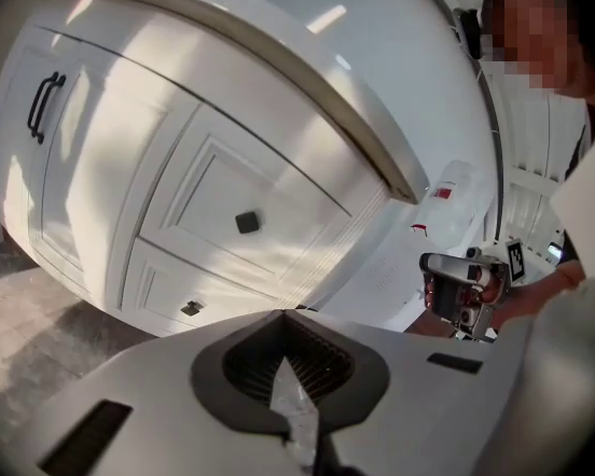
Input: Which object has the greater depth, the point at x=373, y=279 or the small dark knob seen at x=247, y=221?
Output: The point at x=373, y=279
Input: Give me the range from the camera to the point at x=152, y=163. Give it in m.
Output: Approx. 0.153 meters
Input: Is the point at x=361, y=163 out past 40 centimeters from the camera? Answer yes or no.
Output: No
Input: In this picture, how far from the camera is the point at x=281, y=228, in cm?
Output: Approx. 25.9 centimeters
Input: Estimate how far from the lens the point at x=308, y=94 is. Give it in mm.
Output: Approx. 171 millimeters
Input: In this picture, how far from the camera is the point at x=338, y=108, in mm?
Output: Approx. 171 millimeters
